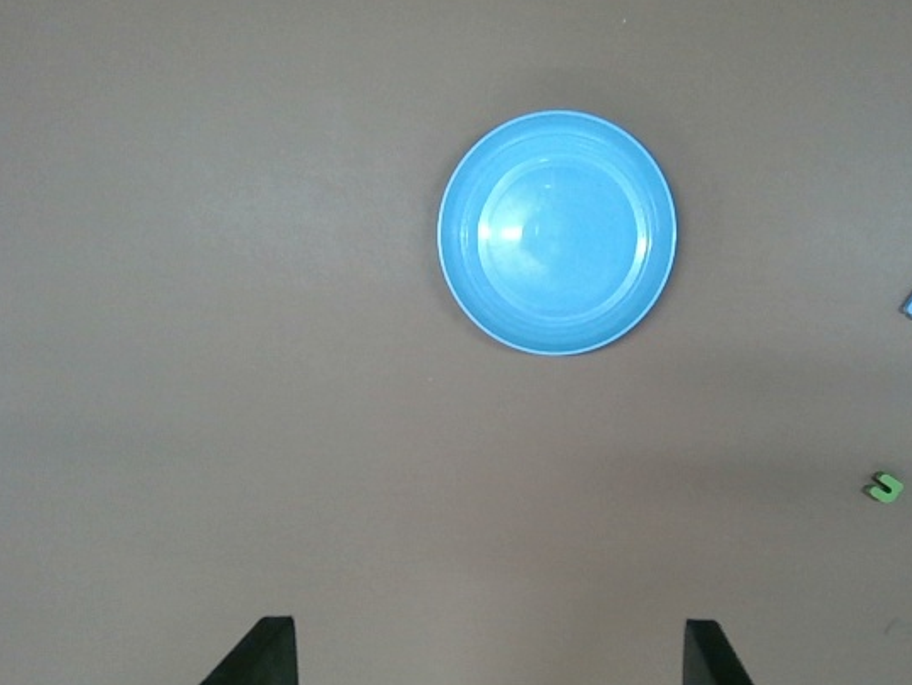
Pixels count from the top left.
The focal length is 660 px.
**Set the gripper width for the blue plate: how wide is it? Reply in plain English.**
It's about 20 cm across.

